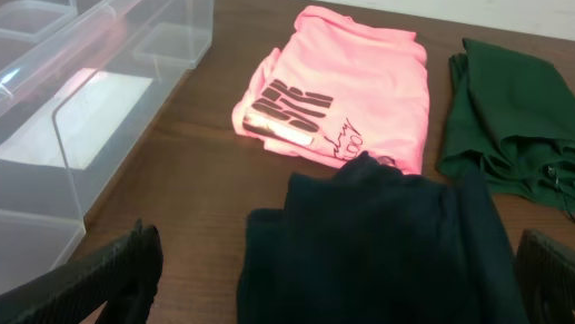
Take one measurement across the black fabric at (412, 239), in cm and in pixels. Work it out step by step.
Physical size ≈ 17.6 cm
Endpoints: (247, 239), (507, 239)
Size in the image = 507 - 247 = 260 px
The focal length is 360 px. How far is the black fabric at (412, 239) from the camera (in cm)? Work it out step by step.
Distance = focal length · physical size / size in the image = 360 · 17.6 / 260 = 24.4 cm
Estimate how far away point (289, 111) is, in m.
0.327
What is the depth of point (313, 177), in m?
0.277
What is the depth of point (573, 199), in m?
0.324
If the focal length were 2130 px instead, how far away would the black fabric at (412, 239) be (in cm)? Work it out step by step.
Distance = focal length · physical size / size in the image = 2130 · 17.6 / 260 = 144.2 cm
